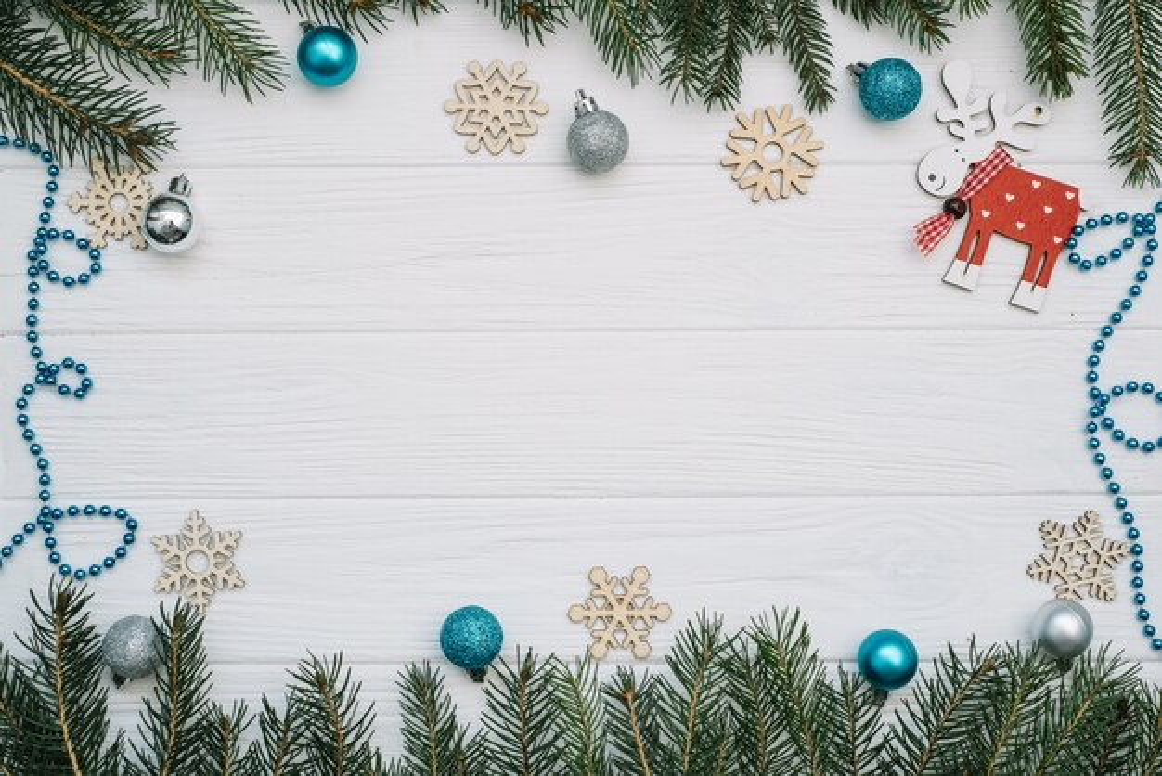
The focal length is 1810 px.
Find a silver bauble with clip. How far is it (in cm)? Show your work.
Location: (171, 219)
Edges: (164, 251), (180, 175)
Size in the image = sqrt((180 - 164)**2 + (251 - 175)**2) = 78 px
Real size ~ 3.7 cm
Distance from the camera = focal length * real size / size in the image = 1810 * 3.7 / 78 = 85.9 cm
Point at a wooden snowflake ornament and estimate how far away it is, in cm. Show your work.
Location: (199, 561)
Edges: (192, 604), (205, 518)
Size in the image = sqrt((205 - 192)**2 + (604 - 518)**2) = 87 px
Real size ~ 4.2 cm
Distance from the camera = focal length * real size / size in the image = 1810 * 4.2 / 87 = 87.4 cm
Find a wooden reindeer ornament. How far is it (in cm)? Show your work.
Location: (994, 190)
Edges: (953, 62), (1032, 310)
Size in the image = sqrt((1032 - 953)**2 + (310 - 62)**2) = 260 px
Real size ~ 12.8 cm
Distance from the camera = focal length * real size / size in the image = 1810 * 12.8 / 260 = 89.1 cm
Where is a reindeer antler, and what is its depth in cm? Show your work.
Location: (962, 103)
Edges: (955, 62), (968, 140)
Size in the image = sqrt((968 - 955)**2 + (140 - 62)**2) = 79 px
Real size ~ 3.9 cm
Distance from the camera = focal length * real size / size in the image = 1810 * 3.9 / 79 = 89.4 cm
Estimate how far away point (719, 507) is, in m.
0.882
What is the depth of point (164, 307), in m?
0.877
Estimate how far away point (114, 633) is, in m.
0.853
